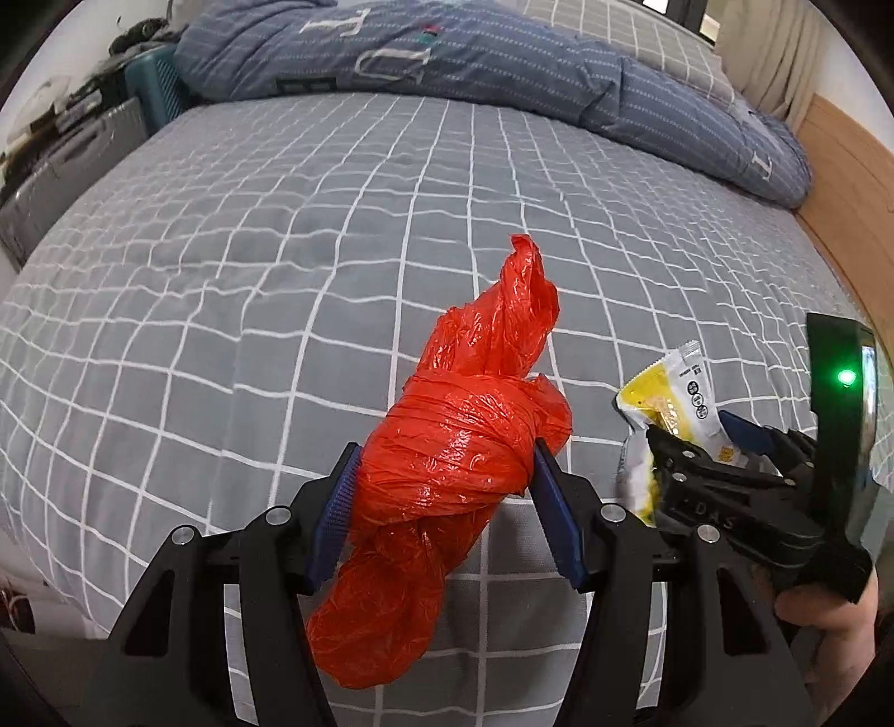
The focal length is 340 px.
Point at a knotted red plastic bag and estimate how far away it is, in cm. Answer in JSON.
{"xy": [447, 476], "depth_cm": 8.9}
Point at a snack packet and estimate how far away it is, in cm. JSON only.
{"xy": [678, 391], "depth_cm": 18.8}
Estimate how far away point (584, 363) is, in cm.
19.9
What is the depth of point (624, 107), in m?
0.48
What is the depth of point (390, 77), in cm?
50.4
